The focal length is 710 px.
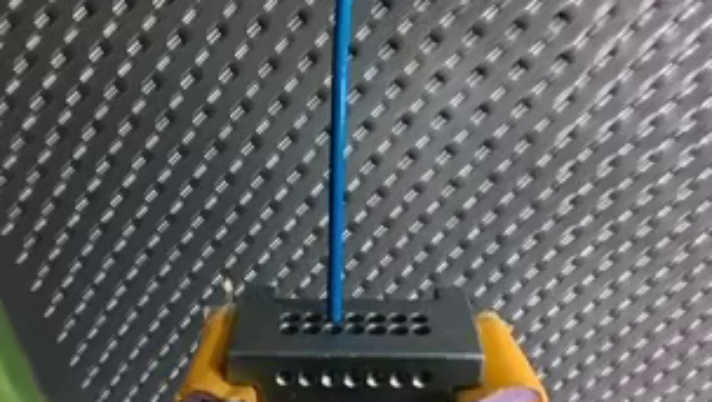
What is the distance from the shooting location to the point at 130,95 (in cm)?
35.9

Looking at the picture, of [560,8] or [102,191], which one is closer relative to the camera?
[560,8]

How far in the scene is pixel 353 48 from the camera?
34.6 centimetres

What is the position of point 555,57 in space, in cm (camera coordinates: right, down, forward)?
(9.5, -6.8, 34.4)

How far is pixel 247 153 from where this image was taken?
37.4 centimetres

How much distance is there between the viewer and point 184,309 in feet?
1.40

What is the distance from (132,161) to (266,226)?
8.0 centimetres

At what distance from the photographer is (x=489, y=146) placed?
36.9 cm

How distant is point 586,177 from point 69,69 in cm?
26.9

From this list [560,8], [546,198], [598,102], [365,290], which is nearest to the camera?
[560,8]

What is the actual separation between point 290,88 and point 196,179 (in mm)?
76

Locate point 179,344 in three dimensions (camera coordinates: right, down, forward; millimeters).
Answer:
(-111, 90, 439)

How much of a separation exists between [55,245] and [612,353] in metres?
0.34

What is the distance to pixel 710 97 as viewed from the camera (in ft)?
1.15

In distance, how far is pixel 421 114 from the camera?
1.181 ft

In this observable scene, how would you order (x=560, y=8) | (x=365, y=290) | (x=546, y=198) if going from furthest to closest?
(x=365, y=290) → (x=546, y=198) → (x=560, y=8)

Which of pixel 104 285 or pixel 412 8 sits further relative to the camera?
pixel 104 285

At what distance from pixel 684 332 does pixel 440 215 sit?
16.9 cm

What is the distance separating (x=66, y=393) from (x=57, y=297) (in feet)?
0.26

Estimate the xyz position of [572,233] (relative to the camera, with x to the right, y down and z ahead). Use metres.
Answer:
(0.120, 0.018, 0.394)

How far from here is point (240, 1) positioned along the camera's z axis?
33.6 cm

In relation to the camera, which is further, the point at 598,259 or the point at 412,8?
the point at 598,259

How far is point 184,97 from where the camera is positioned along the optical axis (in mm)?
359
